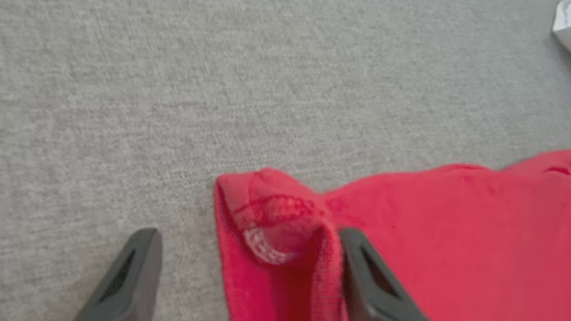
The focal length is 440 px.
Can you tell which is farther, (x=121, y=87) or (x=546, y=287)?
(x=546, y=287)

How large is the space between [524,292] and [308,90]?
0.098m

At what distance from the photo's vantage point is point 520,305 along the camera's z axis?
0.472 ft

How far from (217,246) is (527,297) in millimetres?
106

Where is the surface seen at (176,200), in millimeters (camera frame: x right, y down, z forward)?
(-28, 11, 112)

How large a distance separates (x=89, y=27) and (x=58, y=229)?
0.061 metres

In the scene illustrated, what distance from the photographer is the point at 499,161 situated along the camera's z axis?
189mm

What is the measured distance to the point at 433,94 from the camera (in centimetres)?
19.1

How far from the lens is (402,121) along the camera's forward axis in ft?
0.564

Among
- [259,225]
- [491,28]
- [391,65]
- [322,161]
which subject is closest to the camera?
[259,225]

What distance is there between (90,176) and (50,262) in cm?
2.3

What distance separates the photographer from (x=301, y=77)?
0.155m

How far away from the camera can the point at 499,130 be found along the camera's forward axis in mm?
202

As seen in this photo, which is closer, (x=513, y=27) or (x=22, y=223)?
(x=22, y=223)

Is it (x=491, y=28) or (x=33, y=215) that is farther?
(x=491, y=28)

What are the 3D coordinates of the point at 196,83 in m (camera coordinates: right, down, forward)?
(-0.027, -0.023, 0.132)

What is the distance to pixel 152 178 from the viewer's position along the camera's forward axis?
111 millimetres

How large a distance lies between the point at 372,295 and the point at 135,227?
0.057 metres

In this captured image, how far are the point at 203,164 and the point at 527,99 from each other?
18.3cm

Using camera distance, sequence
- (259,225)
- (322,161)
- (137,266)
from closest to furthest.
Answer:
(137,266)
(259,225)
(322,161)

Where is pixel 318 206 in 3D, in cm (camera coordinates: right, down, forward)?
(0.8, 1.1, 10.7)

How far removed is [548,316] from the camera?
0.484 ft

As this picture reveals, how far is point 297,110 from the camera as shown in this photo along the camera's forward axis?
0.482 feet
